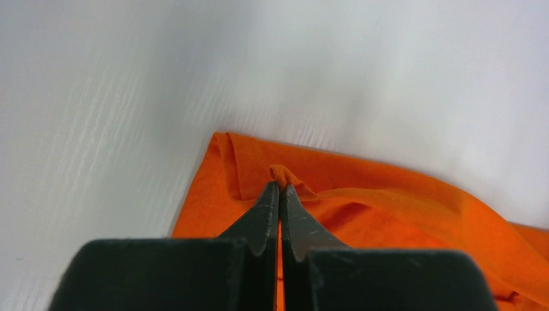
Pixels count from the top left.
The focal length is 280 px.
Which object, the spot at 440,228 or the spot at 276,80, has more distance to the camera?
spot at 440,228
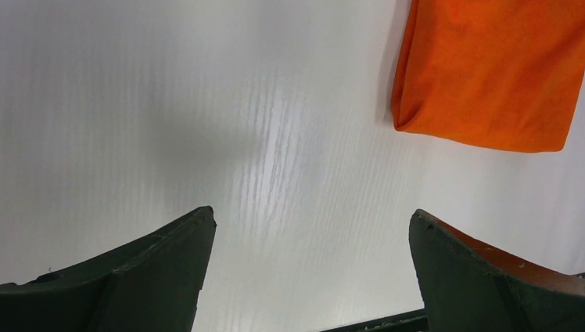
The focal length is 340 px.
Which object, the spot at 178,266 or the spot at 511,113, has more distance to the camera?
spot at 511,113
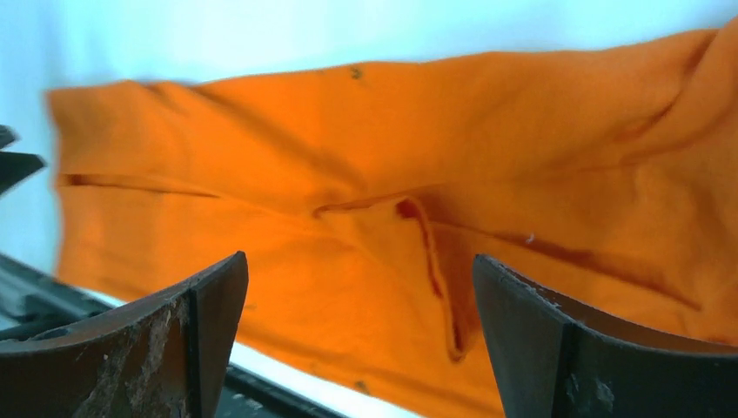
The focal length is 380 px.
Which object, the spot at 23,284 or the spot at 597,170, has more distance to the camera?
spot at 23,284
